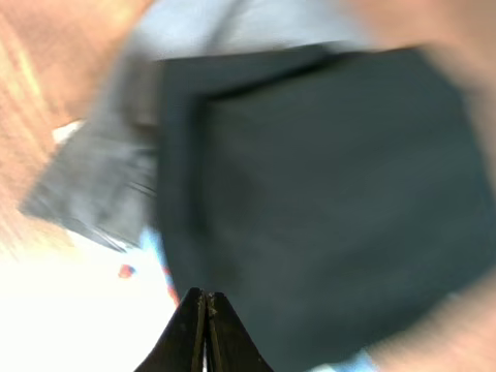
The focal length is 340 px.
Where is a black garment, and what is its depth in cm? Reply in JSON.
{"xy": [329, 217], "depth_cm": 19.2}
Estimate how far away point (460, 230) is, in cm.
20.9
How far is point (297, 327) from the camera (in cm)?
19.6
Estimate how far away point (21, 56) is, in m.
0.272
